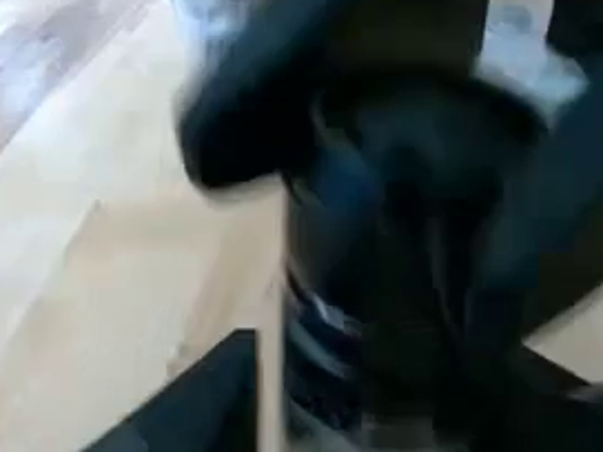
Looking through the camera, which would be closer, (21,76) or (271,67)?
(271,67)

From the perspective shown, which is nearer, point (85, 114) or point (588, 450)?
point (588, 450)

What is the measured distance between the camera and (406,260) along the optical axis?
3.12 inches

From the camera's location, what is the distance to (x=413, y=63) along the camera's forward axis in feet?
0.30

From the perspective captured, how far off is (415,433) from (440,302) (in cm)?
2.2

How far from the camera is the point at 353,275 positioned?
0.08 m

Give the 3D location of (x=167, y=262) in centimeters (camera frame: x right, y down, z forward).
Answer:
(-4.1, 1.1, 22.0)

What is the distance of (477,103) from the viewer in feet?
0.28

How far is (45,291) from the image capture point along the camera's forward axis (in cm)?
21.0

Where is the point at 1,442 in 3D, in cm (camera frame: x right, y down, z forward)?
(-7.2, 5.2, 17.0)

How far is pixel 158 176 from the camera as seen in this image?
10.06 inches

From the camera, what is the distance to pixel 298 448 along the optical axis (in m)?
0.10

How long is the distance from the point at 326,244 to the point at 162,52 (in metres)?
0.27

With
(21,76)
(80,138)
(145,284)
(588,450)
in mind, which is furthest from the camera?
(21,76)

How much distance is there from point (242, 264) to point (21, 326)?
0.07 m

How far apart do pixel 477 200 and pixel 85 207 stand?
18.8cm

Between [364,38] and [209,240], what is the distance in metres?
0.14

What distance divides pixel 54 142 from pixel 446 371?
220 mm

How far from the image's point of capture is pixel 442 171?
7.6 centimetres

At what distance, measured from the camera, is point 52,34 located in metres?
0.34

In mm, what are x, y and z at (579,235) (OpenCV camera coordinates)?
(27, 1, 69)

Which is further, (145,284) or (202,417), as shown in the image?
(145,284)

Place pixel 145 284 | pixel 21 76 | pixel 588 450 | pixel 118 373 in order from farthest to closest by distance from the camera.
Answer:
pixel 21 76
pixel 145 284
pixel 118 373
pixel 588 450
